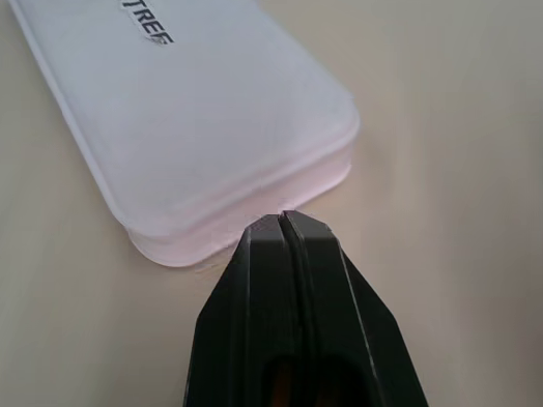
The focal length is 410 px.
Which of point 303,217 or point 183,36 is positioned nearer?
point 303,217

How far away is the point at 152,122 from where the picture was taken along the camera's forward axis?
0.370ft

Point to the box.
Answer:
(189,102)

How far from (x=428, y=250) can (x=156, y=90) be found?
0.294 feet

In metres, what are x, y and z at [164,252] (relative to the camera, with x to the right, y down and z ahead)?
(-0.028, 0.012, 0.103)

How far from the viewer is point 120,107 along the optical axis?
0.387ft

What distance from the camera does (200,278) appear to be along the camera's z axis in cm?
11.1

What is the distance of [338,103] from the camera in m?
0.11

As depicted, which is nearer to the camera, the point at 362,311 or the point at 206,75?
the point at 362,311

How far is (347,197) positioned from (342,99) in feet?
0.09

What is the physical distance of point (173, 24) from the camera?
0.14 meters

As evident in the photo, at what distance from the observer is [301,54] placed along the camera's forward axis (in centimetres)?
12.7

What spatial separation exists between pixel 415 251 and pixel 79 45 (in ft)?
0.41

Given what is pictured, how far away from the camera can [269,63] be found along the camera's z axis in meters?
0.12

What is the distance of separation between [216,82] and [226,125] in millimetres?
18

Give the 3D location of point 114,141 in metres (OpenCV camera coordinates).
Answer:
(-0.043, -0.017, 0.110)

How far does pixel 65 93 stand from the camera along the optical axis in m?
0.12

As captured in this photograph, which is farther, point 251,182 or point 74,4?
point 74,4
